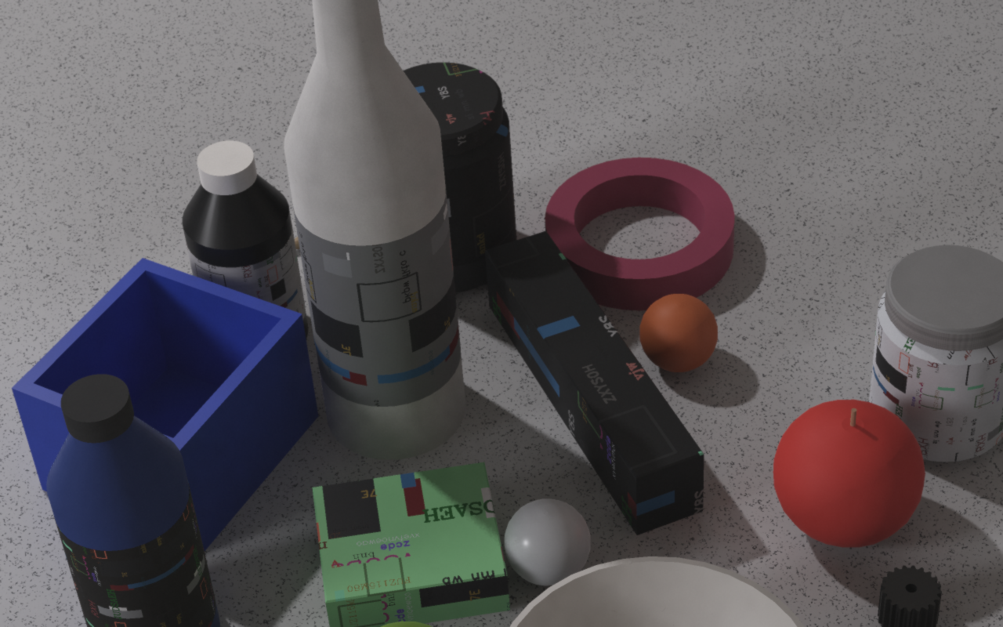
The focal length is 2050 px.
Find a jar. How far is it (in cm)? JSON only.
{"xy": [943, 350], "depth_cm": 101.4}
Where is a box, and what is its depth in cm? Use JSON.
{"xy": [410, 548], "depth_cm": 100.7}
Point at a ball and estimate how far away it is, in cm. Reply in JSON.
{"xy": [547, 541], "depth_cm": 99.2}
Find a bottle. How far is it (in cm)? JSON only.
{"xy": [242, 230], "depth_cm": 108.7}
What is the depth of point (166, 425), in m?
1.114
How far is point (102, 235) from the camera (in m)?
1.241
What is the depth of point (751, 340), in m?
1.143
